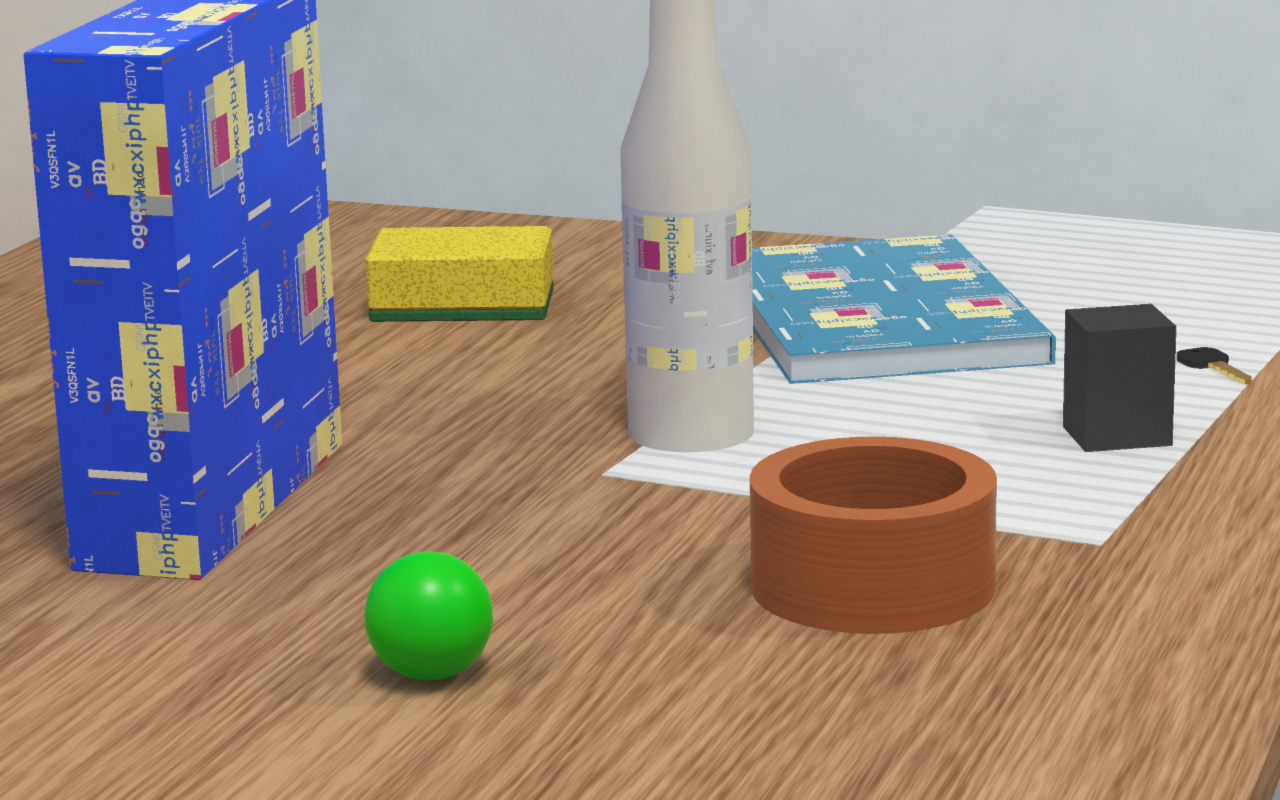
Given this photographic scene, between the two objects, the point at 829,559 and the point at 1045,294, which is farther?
the point at 1045,294

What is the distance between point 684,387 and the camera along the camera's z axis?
1.38 m

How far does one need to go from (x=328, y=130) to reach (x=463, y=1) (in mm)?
147

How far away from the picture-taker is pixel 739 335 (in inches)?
54.28

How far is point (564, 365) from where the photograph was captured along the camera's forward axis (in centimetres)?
151.9

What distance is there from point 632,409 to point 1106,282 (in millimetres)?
360

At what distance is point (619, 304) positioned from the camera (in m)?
1.62

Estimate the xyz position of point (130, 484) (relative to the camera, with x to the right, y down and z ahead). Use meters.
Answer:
(-0.213, 0.035, 1.241)

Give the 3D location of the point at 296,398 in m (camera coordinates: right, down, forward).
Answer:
(-0.155, -0.001, 1.345)

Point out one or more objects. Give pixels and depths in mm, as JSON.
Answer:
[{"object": "ball", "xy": [428, 615], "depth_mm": 1115}, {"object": "sponge", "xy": [460, 274], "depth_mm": 1590}]

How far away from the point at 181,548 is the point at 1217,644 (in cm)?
42.7

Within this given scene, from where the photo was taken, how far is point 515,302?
1.59 m

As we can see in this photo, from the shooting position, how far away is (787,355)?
58.53 inches

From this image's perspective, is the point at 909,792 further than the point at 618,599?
No

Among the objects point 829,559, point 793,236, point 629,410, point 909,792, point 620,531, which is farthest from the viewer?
point 793,236

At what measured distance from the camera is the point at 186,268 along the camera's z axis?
3.982 ft

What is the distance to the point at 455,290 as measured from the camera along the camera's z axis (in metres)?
1.59

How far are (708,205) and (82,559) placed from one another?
12.69 inches
